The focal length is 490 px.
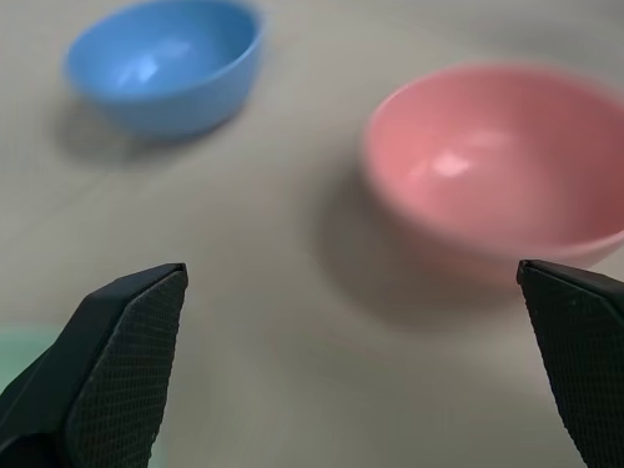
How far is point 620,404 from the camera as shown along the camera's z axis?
0.070 meters

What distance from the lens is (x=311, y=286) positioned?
25.0cm

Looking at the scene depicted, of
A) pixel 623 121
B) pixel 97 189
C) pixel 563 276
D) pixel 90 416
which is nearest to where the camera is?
pixel 90 416

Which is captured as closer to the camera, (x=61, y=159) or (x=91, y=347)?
(x=91, y=347)

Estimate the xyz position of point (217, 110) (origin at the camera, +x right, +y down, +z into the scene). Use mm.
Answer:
(-62, -82, 327)

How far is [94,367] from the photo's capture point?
0.062 meters

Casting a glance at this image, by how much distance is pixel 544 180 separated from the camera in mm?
268

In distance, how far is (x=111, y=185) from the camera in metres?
0.324

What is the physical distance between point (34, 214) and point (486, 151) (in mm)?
286

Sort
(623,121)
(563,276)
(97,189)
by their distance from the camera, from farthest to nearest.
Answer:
(97,189) > (623,121) > (563,276)

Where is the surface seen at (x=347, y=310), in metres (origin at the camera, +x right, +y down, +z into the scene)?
(0.017, 0.037, 0.239)

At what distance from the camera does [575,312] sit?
81 millimetres

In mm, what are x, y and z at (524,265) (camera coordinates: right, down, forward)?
(44, 6, 101)

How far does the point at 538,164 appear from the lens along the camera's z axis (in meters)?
0.275

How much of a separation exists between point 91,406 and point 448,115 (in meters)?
0.258

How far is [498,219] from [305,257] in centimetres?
10.5

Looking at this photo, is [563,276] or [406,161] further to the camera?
[406,161]

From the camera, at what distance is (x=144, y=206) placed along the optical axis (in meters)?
0.306

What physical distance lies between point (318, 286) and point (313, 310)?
0.55 inches

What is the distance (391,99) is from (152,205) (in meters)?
0.157

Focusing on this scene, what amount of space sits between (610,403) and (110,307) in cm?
7.6

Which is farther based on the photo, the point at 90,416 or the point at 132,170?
the point at 132,170

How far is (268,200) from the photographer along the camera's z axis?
0.293 metres
